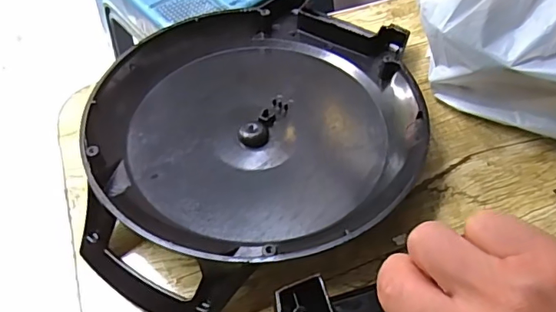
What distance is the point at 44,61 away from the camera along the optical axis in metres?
1.29

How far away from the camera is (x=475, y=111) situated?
19.78 inches

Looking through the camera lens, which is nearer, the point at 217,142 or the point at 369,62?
the point at 217,142

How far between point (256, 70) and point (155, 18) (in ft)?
0.52

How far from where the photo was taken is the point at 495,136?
50.4cm

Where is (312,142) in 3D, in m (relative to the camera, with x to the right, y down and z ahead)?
(0.034, -0.013, 0.491)

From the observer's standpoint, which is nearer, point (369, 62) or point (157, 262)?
point (157, 262)

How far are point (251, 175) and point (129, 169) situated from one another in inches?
4.35

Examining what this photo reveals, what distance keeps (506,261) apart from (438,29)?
0.30 metres

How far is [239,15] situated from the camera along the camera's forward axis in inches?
23.12

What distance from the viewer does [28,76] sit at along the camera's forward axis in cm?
125.6

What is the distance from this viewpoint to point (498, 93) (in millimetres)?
473

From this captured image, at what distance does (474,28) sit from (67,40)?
3.811ft

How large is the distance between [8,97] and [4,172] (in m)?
0.22

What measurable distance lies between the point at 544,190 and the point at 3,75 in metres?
1.25

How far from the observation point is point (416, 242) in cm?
22.9

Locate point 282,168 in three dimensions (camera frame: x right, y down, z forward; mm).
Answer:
(5, 11, 472)

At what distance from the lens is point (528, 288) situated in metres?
0.20

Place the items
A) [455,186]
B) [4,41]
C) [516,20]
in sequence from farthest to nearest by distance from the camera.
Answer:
[4,41], [455,186], [516,20]

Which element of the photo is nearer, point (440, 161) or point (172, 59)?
point (440, 161)

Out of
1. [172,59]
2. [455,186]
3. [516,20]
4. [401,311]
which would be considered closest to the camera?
[401,311]

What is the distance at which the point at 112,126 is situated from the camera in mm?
481

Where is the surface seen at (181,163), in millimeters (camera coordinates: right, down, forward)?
(-90, 7, 475)
